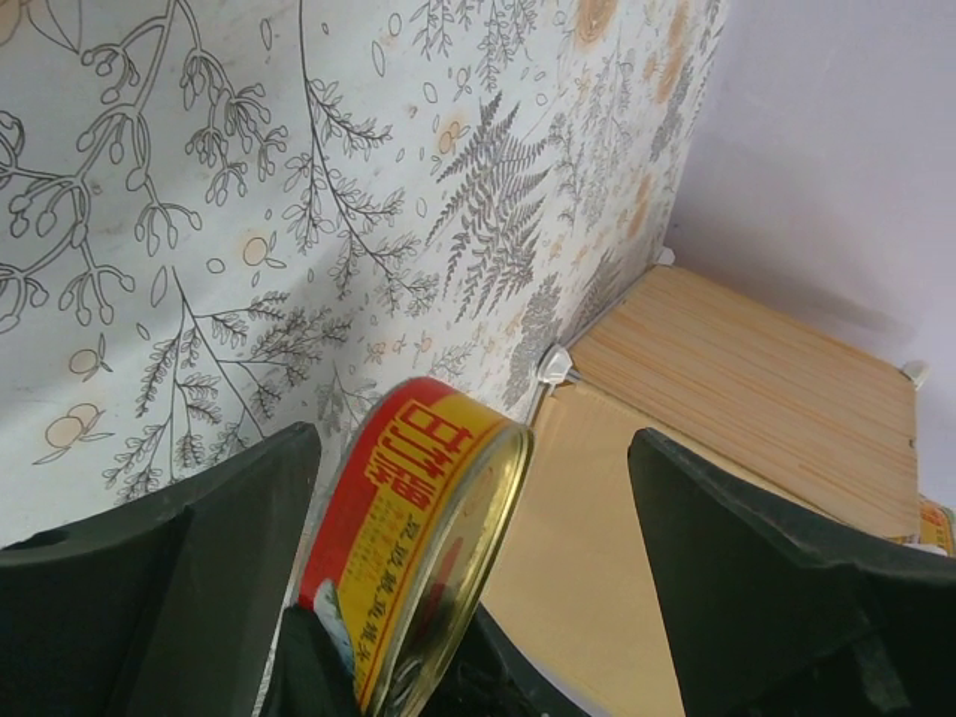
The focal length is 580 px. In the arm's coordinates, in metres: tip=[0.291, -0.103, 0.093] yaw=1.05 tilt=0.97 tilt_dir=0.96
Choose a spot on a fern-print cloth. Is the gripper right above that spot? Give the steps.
Fern-print cloth: pixel (280, 209)
Where the gripper would land: (243, 299)
Offset right in the image ≈ 0.023 m
Offset up in the image ≈ 0.019 m
Image right, in the arm's axes = (cos(yaw), sin(yaw)) = (cos(1.05), sin(1.05)) = (0.498, 0.867)
Image up, in the arm's axes = (-sin(yaw), cos(yaw)) = (-0.867, 0.498)
Move = offset right × image right + offset up × image up = 0.023 × (0.498, 0.867) + 0.019 × (-0.867, 0.498) = (-0.005, 0.029) m
Target = tip + move = (0.291, -0.103) + (-0.005, 0.029) = (0.286, -0.074) m
Length of the move = √((-0.005)² + 0.029²) = 0.029 m
Lined up (within 0.02 m)? 0.029 ≥ 0.02, so no
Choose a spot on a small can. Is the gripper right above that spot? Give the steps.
Small can: pixel (433, 469)
Where the gripper would land: (243, 299)
Offset right in the image ≈ -0.002 m
Offset up in the image ≈ -0.029 m
Image right, in the arm's axes = (cos(yaw), sin(yaw)) = (cos(1.05), sin(1.05)) = (0.498, 0.867)
Image up, in the arm's axes = (-sin(yaw), cos(yaw)) = (-0.867, 0.498)
Move = offset right × image right + offset up × image up = -0.002 × (0.498, 0.867) + (-0.029) × (-0.867, 0.498) = (0.024, -0.016) m
Target = tip + move = (0.291, -0.103) + (0.024, -0.016) = (0.315, -0.119) m
Length of the move = √(0.024² + (-0.016)²) = 0.029 m
Lined up (within 0.02 m)? 0.029 ≥ 0.02, so no
